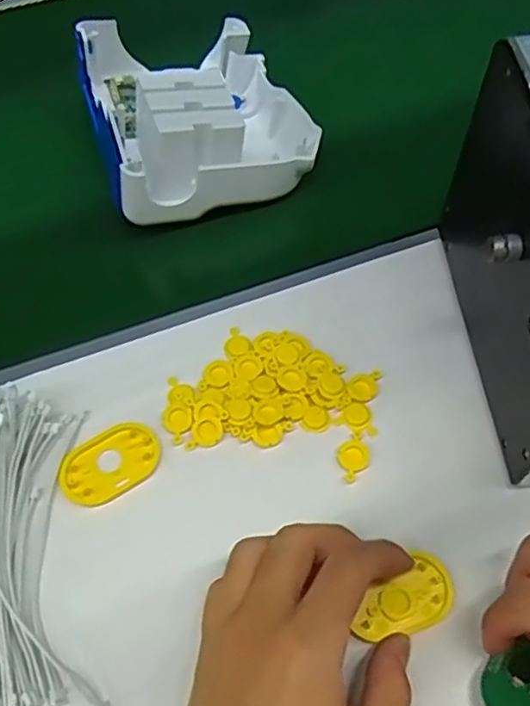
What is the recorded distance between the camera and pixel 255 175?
436mm

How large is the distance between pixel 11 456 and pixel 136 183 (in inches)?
7.21

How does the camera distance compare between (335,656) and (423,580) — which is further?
(423,580)

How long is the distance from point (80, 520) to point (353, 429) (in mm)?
157

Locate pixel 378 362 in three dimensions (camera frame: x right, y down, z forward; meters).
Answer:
(0.068, 0.006, 0.388)

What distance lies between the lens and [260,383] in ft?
1.233

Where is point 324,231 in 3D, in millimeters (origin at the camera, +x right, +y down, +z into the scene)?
(89, -182, 968)

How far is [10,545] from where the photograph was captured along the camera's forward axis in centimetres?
32.2

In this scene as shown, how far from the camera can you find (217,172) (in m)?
0.424

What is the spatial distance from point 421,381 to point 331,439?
6.4 cm

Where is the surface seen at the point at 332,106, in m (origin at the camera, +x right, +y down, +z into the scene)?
(0.093, -0.342, 0.897)

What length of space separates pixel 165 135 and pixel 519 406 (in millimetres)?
268

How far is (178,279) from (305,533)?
26.5 cm

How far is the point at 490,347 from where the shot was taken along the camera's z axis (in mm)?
379

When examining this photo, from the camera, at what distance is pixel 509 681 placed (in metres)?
0.290

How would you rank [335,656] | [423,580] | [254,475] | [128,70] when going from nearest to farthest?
[335,656] → [423,580] → [254,475] → [128,70]

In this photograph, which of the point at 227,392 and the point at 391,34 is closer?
the point at 227,392

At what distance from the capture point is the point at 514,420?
1.163ft

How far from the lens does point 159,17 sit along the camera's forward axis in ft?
2.589

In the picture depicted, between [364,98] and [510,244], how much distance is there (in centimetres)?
64.5

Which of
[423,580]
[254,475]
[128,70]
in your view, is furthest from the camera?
[128,70]

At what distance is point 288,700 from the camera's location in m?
0.236

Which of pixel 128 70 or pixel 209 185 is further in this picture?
pixel 128 70
